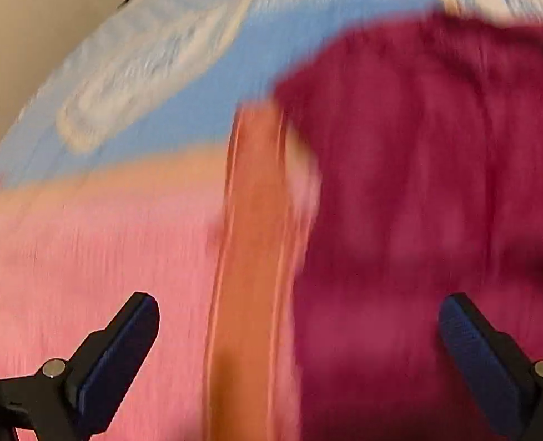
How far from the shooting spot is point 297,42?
0.326 m

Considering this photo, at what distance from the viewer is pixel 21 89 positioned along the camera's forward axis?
1233 millimetres

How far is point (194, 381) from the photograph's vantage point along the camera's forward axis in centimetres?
16.5

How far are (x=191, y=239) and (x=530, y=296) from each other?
0.645 ft

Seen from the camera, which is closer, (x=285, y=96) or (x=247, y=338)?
(x=247, y=338)

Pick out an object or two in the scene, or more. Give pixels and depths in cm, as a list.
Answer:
- bedspread (83, 258): 24.7 cm
- magenta puffer jacket (516, 203): 12.9 cm

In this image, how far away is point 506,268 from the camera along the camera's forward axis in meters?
0.118

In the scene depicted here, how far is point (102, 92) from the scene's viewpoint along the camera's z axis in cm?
44.4

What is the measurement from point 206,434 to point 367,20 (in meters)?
0.394

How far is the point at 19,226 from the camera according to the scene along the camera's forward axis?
12.42 inches

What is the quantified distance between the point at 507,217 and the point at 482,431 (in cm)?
9.5

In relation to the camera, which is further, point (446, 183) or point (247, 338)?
point (247, 338)

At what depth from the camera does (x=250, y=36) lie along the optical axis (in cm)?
37.3

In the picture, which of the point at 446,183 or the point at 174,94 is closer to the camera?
the point at 446,183

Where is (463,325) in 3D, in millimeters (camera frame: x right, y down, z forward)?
(58, 34, 90)

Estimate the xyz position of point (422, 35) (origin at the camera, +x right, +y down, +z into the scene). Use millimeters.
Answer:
(121, -148, 226)

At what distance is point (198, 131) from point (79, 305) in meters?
0.178

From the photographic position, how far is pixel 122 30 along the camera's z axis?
0.659 meters
